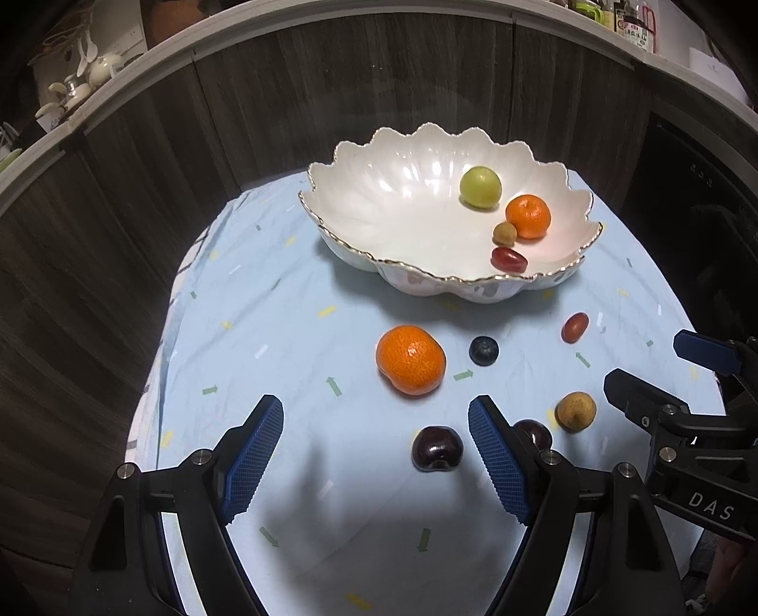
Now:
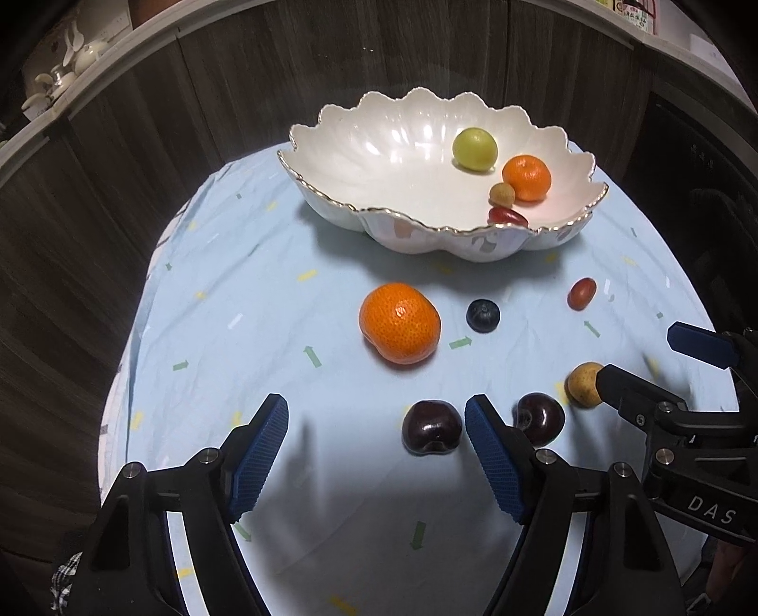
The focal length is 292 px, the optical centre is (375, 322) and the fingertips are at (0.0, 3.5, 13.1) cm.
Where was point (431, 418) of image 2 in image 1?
[437, 441]
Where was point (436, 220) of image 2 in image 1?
[444, 265]
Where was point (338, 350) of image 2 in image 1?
[356, 380]
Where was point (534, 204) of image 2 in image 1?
[534, 241]
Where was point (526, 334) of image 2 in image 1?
[522, 366]
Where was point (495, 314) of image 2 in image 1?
[494, 350]
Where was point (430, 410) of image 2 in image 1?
[435, 434]
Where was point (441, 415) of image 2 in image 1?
[445, 439]
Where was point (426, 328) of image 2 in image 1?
[433, 366]
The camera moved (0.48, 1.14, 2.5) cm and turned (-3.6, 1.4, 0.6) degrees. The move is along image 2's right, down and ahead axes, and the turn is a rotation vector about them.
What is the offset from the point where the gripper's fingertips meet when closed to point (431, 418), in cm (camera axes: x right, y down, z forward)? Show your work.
In image 1: (437, 441)
Lens distortion: small
With the camera's turn undone = (437, 441) rotated by (3.6, -1.4, -0.6) degrees = (429, 419)
Parallax in x = 429 - 431 = -2 px, too small to triangulate
Estimated depth ~ 12.9 cm
Right of the camera ~ 2.7 cm
Down from the camera ~ 4.5 cm
From the fingertips = (right, down, depth) - fingertips = (2.7, 4.5, 12.9) - (0.0, 3.5, 13.1) = (2.7, 1.0, -0.2) cm
If I closed now, would that point be between the fingertips? maybe
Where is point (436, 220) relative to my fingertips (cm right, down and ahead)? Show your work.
In image 1: (444, 265)
Lens distortion: too large to triangulate
Estimated depth ~ 22.6 cm
Right of the camera ~ 5.1 cm
Down from the camera ~ -8.4 cm
From the fingertips = (right, down, depth) - fingertips = (5.1, -8.4, 22.6) - (0.0, 3.5, 13.1) = (5.1, -11.9, 9.5) cm
If I closed now, would that point be between the fingertips? no
